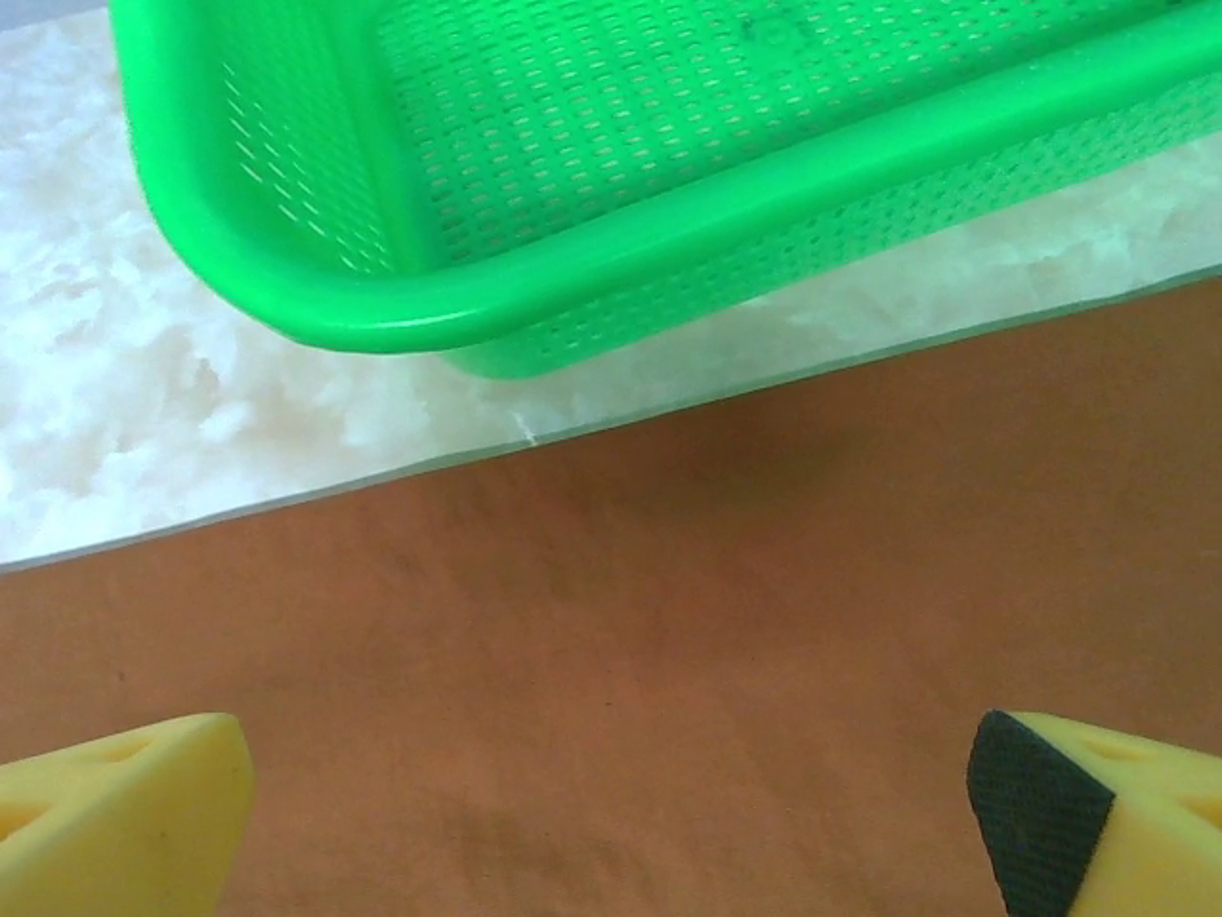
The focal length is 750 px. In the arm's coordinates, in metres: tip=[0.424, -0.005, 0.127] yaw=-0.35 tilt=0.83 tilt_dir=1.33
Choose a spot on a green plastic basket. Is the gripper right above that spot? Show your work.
Green plastic basket: pixel (520, 186)
Going straight down, the gripper lands at: (662, 757)
Offset right in the picture ≈ -0.045 m
Offset up in the picture ≈ 0.189 m
Picture right, in the arm's axes = (cos(yaw), sin(yaw)) = (cos(-0.35), sin(-0.35)) = (0.939, -0.343)
Picture up, in the arm's axes = (-sin(yaw), cos(yaw)) = (0.343, 0.939)
Move = offset right × picture right + offset up × picture up = -0.045 × (0.939, -0.343) + 0.189 × (0.343, 0.939) = (0.023, 0.193) m
Target = tip + move = (0.424, -0.005) + (0.023, 0.193) = (0.447, 0.188) m
Length of the move = √(0.023² + 0.193²) = 0.194 m
Lined up (within 0.02 m)? 0.194 ≥ 0.02, so no
